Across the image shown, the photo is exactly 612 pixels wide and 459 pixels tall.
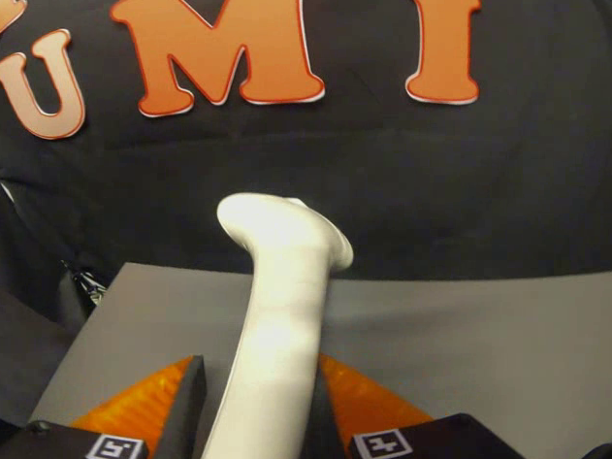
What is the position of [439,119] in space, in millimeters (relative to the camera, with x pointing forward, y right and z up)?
(600, 293, 263)

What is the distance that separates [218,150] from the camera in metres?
0.646

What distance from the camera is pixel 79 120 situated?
561mm

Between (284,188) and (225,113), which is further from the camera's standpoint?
(284,188)

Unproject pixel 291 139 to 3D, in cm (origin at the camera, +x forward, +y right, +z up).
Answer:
(63.6, -2.6, 21.4)

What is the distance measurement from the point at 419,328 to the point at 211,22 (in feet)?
2.035

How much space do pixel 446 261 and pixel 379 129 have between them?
0.493 meters

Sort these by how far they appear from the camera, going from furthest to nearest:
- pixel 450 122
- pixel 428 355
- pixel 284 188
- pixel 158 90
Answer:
pixel 284 188, pixel 450 122, pixel 158 90, pixel 428 355

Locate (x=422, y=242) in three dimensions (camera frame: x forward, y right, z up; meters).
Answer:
(0.825, 0.318, -0.037)

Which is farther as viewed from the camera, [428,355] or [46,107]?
[46,107]

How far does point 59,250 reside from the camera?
829 mm

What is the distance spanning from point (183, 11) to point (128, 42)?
0.136 m

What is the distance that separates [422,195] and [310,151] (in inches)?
11.58

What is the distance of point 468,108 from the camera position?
1.885ft

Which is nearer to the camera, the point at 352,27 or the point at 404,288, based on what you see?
the point at 404,288

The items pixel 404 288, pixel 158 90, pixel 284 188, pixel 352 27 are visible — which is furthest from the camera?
pixel 284 188

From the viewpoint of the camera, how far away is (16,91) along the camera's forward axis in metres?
0.473

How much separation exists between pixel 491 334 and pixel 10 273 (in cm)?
110.9

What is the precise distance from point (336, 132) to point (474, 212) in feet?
1.435

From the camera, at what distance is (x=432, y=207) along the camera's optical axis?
0.752 m

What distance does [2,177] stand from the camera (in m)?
0.641

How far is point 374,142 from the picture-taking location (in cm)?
64.2

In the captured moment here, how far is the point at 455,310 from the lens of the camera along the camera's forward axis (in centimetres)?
19.0
